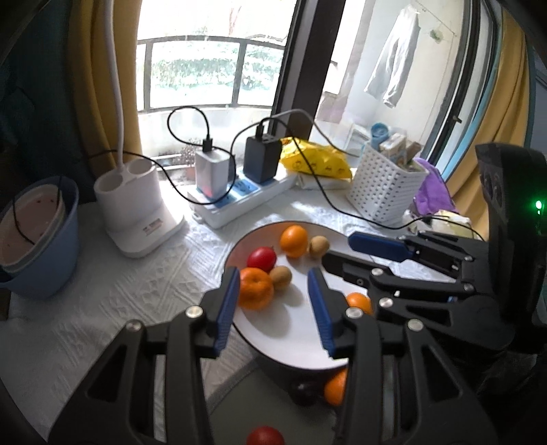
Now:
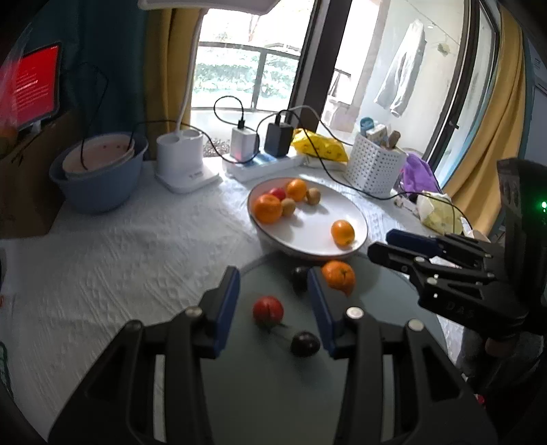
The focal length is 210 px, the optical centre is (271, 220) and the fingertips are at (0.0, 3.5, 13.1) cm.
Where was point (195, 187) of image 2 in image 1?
[151, 247]
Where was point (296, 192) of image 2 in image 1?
[293, 248]
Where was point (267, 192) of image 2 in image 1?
[251, 259]
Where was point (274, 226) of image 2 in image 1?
[264, 313]
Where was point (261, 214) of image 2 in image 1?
[244, 304]
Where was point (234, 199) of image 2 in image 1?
[205, 262]
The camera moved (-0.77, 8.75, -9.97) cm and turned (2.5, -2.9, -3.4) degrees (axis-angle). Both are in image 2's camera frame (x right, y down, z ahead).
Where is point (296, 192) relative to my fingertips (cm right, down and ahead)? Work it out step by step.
In image 1: (293, 248)
Lens distortion: small
With the camera's turn undone = (293, 248) rotated by (-2.5, 2.9, 3.4) degrees = (302, 259)
Parallax in y = 259 - 192 = 67 px
Pixels from centre = 259 - 220 = 39 px
Depth = (focal length · move down - pixels from centre · move ahead) / parallax = (210 · 8.75 - 39 · (-9.97)) / 67 = (1837.5 - (-388.83)) / 67 = 2226.33 / 67 = 33.2 cm
Right of the camera = (x - centre x) · depth / focal length = (296 - 271) · 33.2 / 210 = 4.0 cm
Down from the camera = (y - centre y) · depth / focal length = (192 - 220) · 33.2 / 210 = -4.4 cm
From the fingertips = (right, down, depth) - fingertips = (4.0, -4.4, 33.2) - (0.0, 3.5, 13.1) = (4.0, -7.9, 20.1) cm
Is that point where the fingertips would close? no
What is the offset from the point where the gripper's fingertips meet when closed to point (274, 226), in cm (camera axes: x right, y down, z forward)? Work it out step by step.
In image 1: (264, 313)
Lens distortion: small
With the camera's turn undone = (264, 313) rotated by (-2.5, 2.9, 3.4) degrees = (269, 324)
Parallax in y = 324 - 226 = 98 px
Pixels from centre = 324 - 220 = 104 px
Depth = (focal length · move down - pixels from centre · move ahead) / parallax = (210 · 8.75 - 104 · (-9.97)) / 98 = (1837.5 - (-1036.88)) / 98 = 2874.38 / 98 = 29.3 cm
Right of the camera = (x - centre x) · depth / focal length = (274 - 271) · 29.3 / 210 = 0.4 cm
Down from the camera = (y - centre y) · depth / focal length = (226 - 220) · 29.3 / 210 = 0.8 cm
From the fingertips = (right, down, depth) - fingertips = (0.4, 0.8, 29.3) - (0.0, 3.5, 13.1) = (0.4, -2.7, 16.2) cm
Is that point where the fingertips would close? no
